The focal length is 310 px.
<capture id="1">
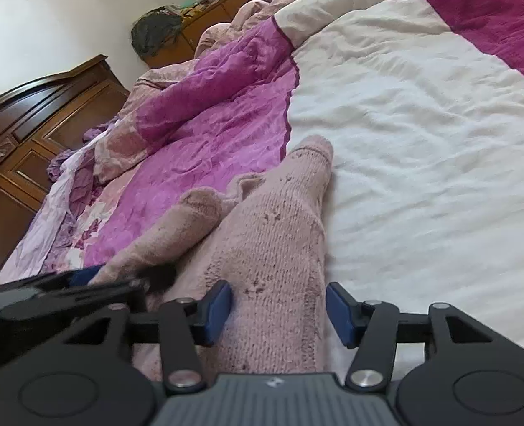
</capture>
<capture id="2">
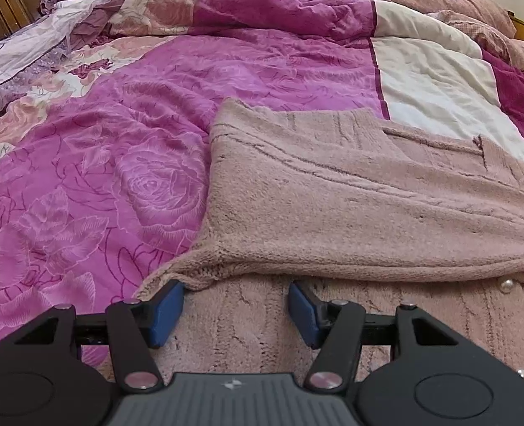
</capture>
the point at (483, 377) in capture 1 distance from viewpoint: 5 cm
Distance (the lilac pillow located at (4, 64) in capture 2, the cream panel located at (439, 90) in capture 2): 77 cm
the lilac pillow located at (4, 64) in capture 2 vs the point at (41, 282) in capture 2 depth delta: 22 cm
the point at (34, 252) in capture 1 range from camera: 58 cm
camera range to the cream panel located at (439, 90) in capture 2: 44 cm
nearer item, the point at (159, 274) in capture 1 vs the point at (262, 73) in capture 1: The point at (159, 274) in capture 1
